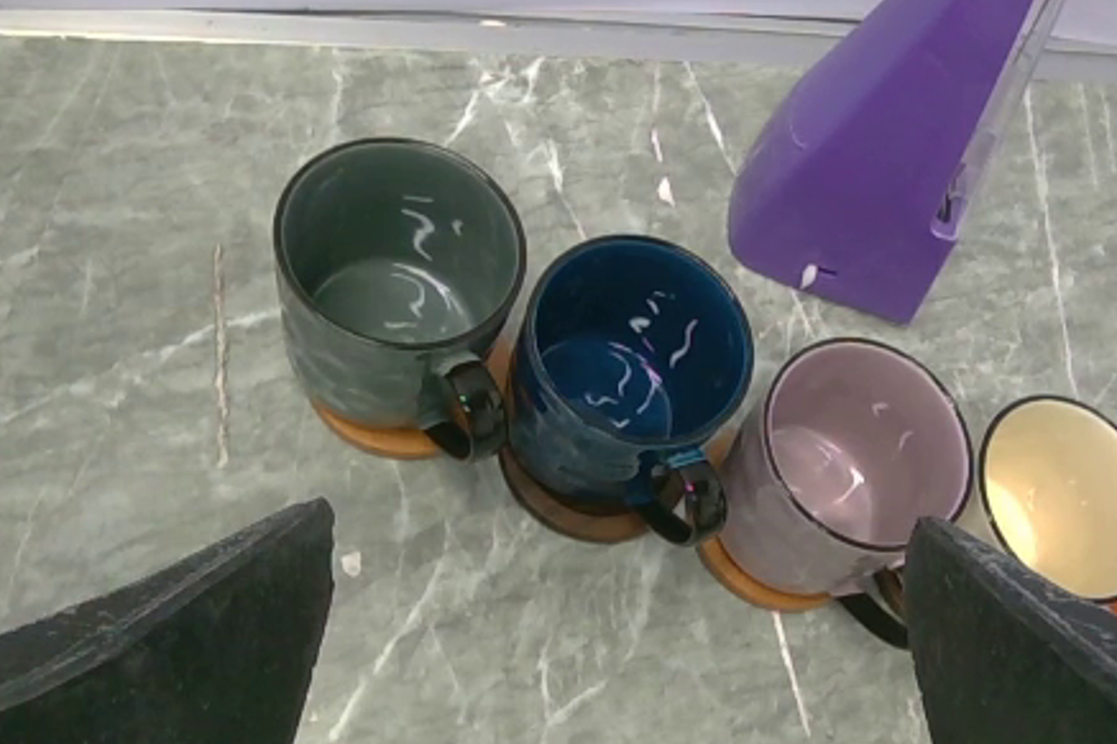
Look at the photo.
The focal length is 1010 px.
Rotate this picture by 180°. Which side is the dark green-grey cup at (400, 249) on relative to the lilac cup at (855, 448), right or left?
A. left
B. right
B
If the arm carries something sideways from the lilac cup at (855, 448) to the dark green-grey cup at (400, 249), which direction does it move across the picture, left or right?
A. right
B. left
B
